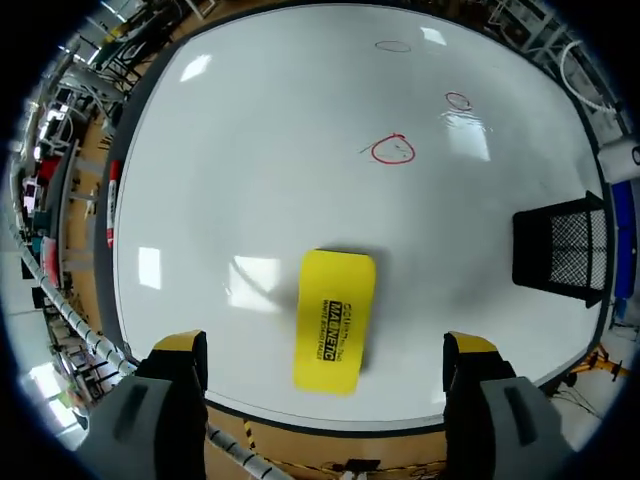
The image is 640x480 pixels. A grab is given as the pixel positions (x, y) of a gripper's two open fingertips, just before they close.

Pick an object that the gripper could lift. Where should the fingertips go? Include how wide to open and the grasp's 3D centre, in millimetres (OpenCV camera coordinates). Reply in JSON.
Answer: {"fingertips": [[287, 316], [378, 327]], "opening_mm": 70, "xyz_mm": [6, 59, 153]}

